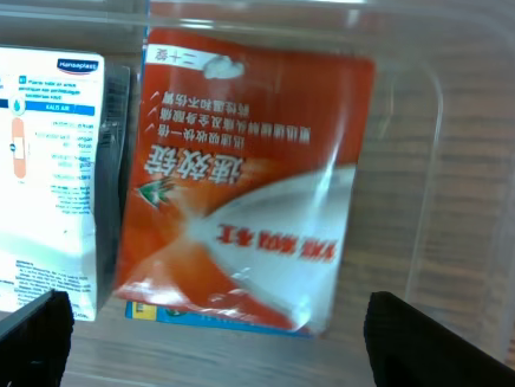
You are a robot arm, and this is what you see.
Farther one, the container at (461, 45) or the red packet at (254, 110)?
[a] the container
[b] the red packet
a

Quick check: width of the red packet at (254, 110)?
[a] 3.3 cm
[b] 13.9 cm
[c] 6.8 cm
c

